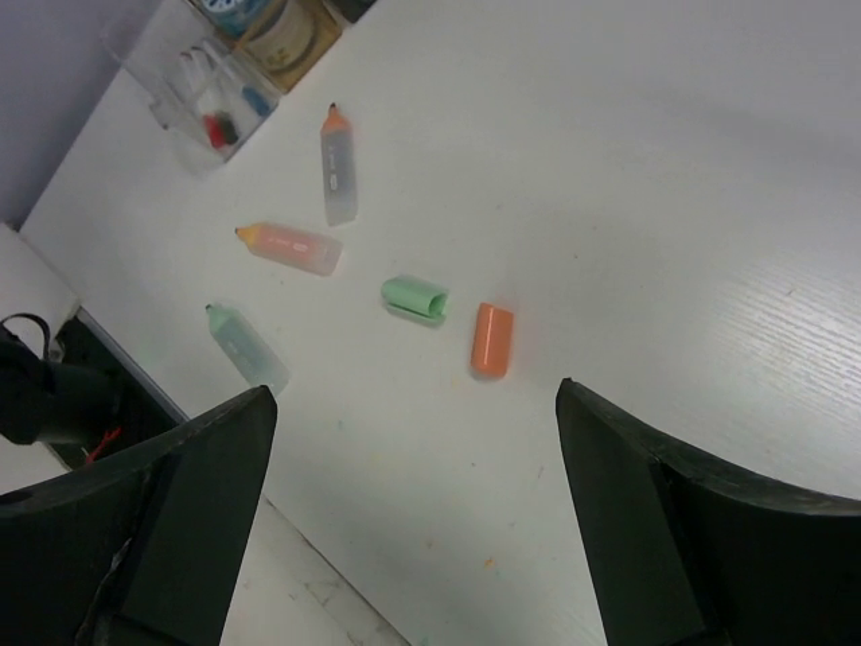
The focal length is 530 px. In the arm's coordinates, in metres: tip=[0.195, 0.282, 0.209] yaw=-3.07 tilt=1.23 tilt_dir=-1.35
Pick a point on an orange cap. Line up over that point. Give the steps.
Orange cap: at (494, 323)
Going straight down, the gripper lands at: (547, 451)
Error right in the picture ~ -0.022 m
Error up in the picture ~ 0.075 m
Picture right, in the arm's axes = (cos(yaw), sin(yaw)) = (cos(-3.07), sin(-3.07)) = (-0.997, -0.072)
Picture up, in the arm's axes = (-sin(yaw), cos(yaw)) = (0.072, -0.997)
Move = error right * picture right + error up * picture up = -0.022 * (-0.997, -0.072) + 0.075 * (0.072, -0.997) = (0.027, -0.073) m
Target = tip + move = (0.195, 0.282) + (0.027, -0.073) = (0.222, 0.209) m
Distance to move = sqrt(0.027**2 + (-0.073)**2) = 0.078 m
Lined up before the move (within 0.02 m)? 0.078 >= 0.02, so no
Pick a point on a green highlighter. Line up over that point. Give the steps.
Green highlighter: at (410, 296)
Going straight down, the gripper lands at: (547, 451)
Error right in the picture ~ -0.076 m
Error up in the picture ~ 0.100 m
Picture right, in the arm's axes = (cos(yaw), sin(yaw)) = (cos(-3.07), sin(-3.07)) = (-0.997, -0.072)
Picture up, in the arm's axes = (-sin(yaw), cos(yaw)) = (0.072, -0.997)
Move = error right * picture right + error up * picture up = -0.076 * (-0.997, -0.072) + 0.100 * (0.072, -0.997) = (0.083, -0.094) m
Target = tip + move = (0.195, 0.282) + (0.083, -0.094) = (0.278, 0.188) m
Distance to move = sqrt(0.083**2 + (-0.094)**2) = 0.125 m
Lined up before the move (within 0.02 m)? 0.125 >= 0.02, so no
